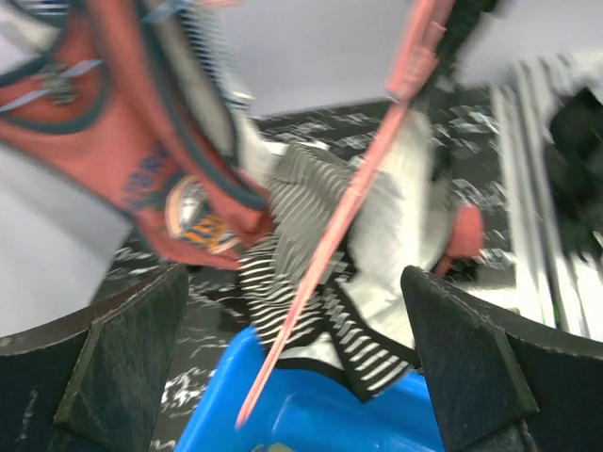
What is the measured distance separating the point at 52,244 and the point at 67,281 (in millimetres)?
71

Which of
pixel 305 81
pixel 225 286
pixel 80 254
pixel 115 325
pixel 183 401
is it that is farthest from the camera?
pixel 305 81

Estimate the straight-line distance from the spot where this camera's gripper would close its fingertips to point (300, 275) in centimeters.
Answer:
27.9

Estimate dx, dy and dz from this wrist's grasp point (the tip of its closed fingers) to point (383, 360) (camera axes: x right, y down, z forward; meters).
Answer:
(0.071, 0.092, 0.163)

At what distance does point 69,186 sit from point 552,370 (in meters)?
0.745

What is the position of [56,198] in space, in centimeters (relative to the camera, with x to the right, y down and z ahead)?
(-42.1, -5.3, 62.0)

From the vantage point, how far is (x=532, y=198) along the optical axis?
51.9 cm

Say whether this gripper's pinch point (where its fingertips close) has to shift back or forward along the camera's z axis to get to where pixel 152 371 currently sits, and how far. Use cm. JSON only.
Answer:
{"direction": "back", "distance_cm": 3.4}

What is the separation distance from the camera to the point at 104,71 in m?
0.381

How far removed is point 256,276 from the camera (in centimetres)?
44.0

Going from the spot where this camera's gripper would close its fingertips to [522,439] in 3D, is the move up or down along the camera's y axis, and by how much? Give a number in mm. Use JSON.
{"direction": "down", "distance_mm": 24}

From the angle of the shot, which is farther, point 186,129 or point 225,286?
point 225,286

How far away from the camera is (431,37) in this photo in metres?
0.233

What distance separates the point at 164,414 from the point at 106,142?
1.206ft

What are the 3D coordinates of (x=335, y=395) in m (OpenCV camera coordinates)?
(0.038, 0.192, 0.422)

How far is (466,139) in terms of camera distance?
61.6 cm

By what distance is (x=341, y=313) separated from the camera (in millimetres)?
346

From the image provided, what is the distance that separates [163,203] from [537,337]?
19.45 inches

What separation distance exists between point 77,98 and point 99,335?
416mm

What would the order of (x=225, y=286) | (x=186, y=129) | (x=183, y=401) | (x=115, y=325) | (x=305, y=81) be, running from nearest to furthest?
(x=115, y=325)
(x=186, y=129)
(x=183, y=401)
(x=225, y=286)
(x=305, y=81)

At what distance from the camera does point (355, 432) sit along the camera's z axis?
40.9 centimetres

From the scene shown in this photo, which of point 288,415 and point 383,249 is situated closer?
point 383,249

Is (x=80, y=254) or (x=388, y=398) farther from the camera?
(x=80, y=254)

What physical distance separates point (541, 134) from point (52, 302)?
84.7 centimetres

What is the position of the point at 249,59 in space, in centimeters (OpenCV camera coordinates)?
(-11.4, -35.9, 77.3)

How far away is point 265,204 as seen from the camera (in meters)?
0.486

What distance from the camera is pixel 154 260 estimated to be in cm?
68.8
